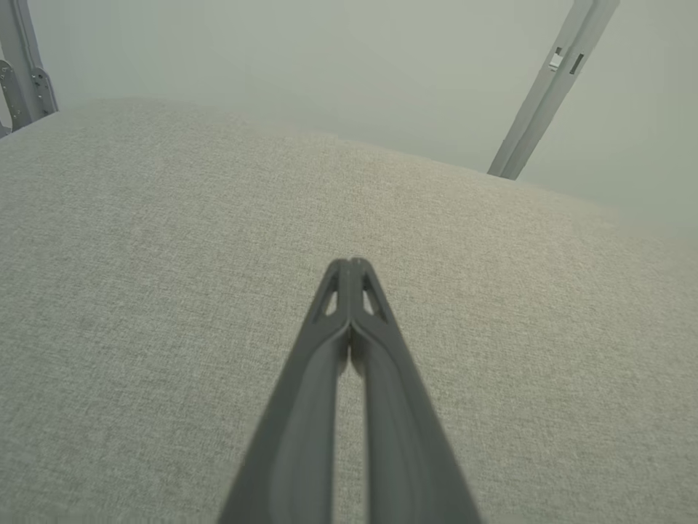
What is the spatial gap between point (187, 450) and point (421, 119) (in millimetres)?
694

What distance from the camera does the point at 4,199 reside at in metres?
0.236

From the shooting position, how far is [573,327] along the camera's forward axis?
25.7 centimetres

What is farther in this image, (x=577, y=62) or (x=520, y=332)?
(x=577, y=62)

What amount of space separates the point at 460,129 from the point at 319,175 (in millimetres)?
488

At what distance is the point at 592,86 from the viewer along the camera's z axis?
0.647 meters

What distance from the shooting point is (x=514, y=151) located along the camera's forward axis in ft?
2.409

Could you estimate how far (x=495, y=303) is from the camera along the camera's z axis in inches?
10.10

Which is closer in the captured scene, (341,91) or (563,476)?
(563,476)

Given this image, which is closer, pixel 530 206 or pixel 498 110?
pixel 530 206

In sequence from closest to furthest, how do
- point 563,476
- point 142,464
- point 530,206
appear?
point 142,464, point 563,476, point 530,206

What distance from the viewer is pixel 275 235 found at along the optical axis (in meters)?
0.258

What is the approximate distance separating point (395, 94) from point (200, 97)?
394 mm

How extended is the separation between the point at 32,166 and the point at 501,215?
1.375 ft

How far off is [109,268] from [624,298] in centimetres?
38.6

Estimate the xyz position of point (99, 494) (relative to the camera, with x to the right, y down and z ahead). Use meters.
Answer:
(-0.101, 0.095, 0.139)

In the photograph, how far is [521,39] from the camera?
604 mm

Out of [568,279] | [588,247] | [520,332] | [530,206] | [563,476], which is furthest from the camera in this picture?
[530,206]

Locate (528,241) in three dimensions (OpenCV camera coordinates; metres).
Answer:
(0.164, -0.019, 0.327)

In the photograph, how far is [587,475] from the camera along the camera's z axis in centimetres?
18.8

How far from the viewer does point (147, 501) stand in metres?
0.142

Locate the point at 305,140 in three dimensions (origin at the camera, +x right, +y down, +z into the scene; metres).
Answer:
(-0.049, -0.139, 0.398)

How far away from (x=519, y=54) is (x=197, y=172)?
613 millimetres
